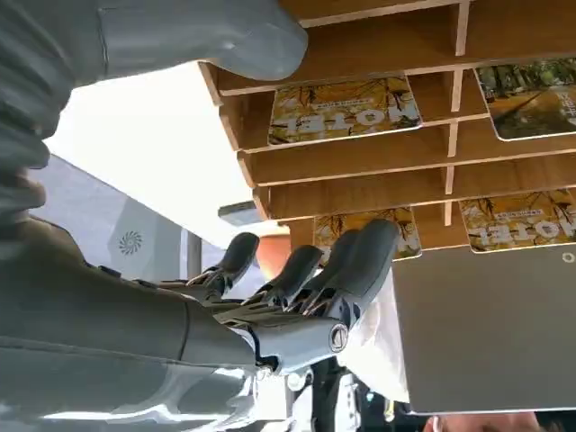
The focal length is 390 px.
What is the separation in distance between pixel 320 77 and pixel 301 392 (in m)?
1.86

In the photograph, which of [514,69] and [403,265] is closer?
[514,69]

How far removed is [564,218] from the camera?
0.17m

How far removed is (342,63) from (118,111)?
238 millimetres

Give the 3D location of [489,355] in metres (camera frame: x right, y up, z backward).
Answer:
(0.151, -0.105, -0.282)

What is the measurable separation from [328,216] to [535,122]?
105 millimetres

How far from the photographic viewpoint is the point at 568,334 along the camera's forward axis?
0.904 feet

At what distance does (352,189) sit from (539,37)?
104 millimetres

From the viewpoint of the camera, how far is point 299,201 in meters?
0.21

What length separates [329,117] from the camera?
135 mm

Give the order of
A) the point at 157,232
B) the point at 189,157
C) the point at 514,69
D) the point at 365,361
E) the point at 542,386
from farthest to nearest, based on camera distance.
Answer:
1. the point at 157,232
2. the point at 365,361
3. the point at 189,157
4. the point at 542,386
5. the point at 514,69

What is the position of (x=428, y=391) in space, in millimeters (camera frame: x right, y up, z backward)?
(105, -130, -281)

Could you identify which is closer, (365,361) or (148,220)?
(365,361)

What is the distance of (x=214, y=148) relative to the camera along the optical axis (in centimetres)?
38.0

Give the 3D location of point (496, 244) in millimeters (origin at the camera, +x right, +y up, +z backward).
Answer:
(96, -13, -173)

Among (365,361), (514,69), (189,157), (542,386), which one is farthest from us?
(365,361)

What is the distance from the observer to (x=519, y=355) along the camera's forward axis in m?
0.28

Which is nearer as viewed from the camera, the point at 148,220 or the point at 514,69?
the point at 514,69

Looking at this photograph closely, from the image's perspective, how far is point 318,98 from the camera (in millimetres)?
146

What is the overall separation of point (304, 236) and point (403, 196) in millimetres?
60

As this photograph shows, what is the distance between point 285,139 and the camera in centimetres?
13.0

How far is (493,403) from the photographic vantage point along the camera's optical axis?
0.870ft

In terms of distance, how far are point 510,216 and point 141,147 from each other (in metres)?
0.32
